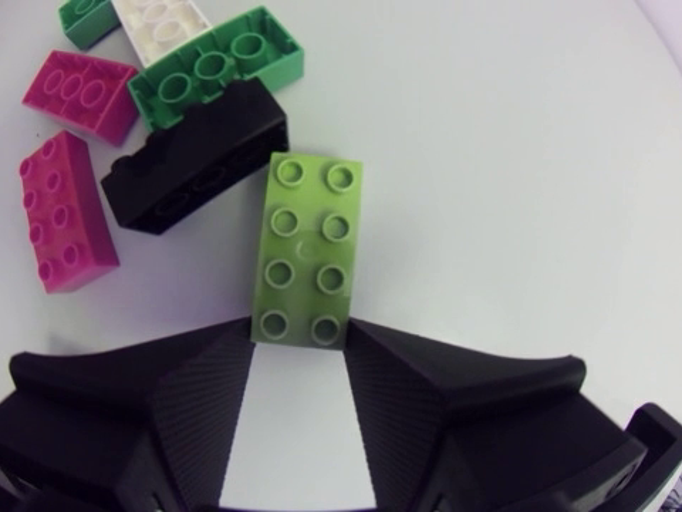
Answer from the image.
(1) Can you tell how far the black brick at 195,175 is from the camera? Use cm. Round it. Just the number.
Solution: 9
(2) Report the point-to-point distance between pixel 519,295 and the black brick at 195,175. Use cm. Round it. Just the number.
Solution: 14
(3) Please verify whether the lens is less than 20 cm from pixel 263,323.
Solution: yes
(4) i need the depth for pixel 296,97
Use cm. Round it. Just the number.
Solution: 12
